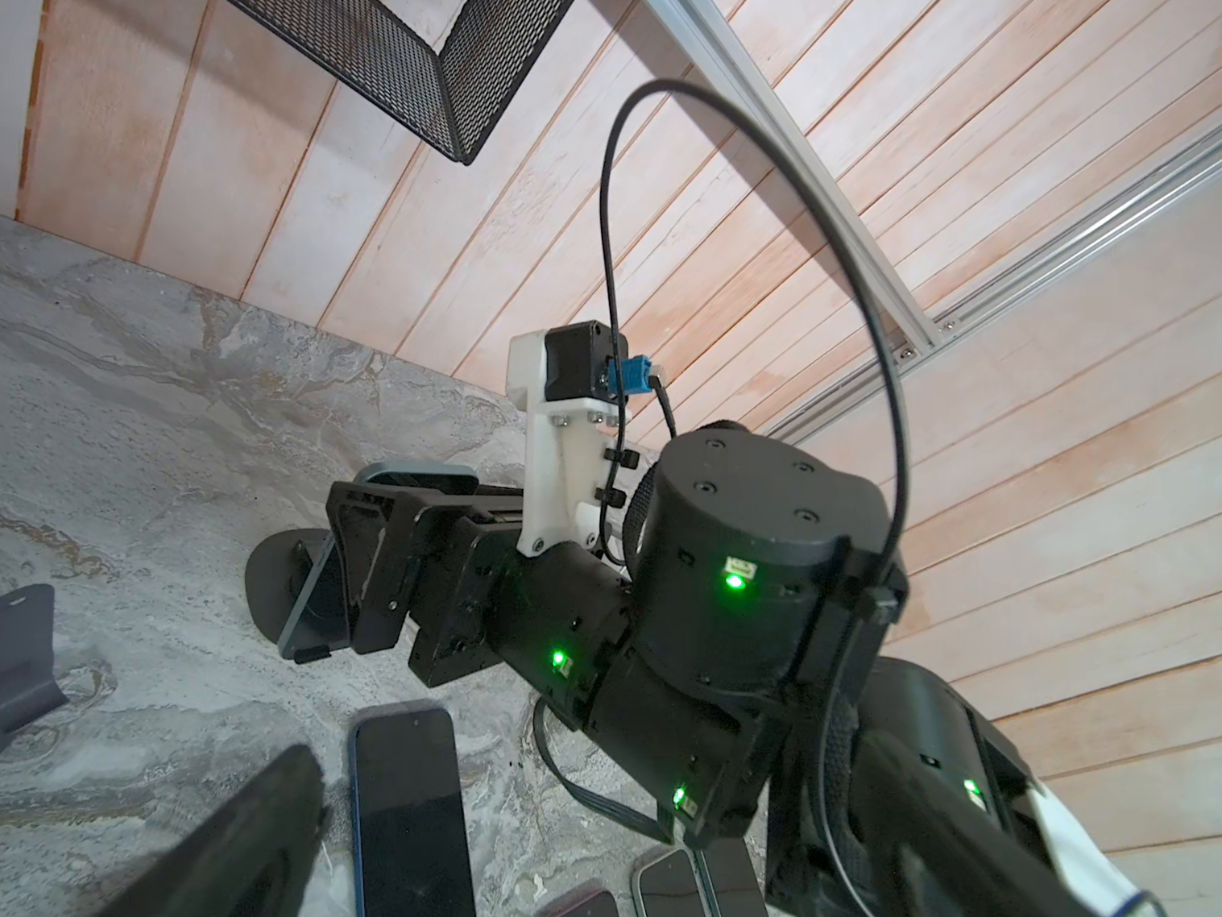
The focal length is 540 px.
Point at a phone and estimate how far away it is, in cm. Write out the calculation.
Pixel: (406, 791)
Opposite edges: (354, 823), (463, 817)
Size in the image = sqrt((463 - 354)^2 + (823 - 817)^2) = 109 px
Physical size ≈ 7.1 cm
Distance = focal length * physical size / size in the image = 540 * 7.1 / 109 = 35.2 cm
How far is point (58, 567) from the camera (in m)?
0.292
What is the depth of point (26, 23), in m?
0.309
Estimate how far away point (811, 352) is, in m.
0.789
